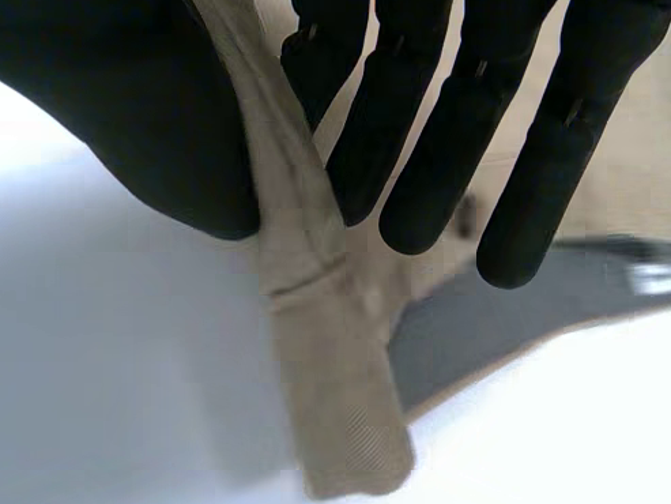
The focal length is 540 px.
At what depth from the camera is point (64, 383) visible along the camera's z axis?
26.0 centimetres

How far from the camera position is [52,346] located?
0.862ft

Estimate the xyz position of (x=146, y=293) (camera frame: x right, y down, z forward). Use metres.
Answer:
(-0.097, 0.021, 0.274)

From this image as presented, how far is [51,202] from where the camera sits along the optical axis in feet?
0.90

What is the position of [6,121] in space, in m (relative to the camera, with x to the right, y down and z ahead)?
(-0.167, -0.066, 0.274)

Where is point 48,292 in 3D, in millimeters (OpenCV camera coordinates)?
(-143, 20, 266)

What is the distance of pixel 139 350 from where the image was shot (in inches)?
10.59

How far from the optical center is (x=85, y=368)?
0.862ft

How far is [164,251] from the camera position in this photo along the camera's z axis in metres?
0.28

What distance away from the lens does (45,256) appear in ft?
0.88

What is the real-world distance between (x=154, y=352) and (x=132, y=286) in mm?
35

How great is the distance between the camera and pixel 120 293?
272 mm

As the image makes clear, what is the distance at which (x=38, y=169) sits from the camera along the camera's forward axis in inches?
10.79
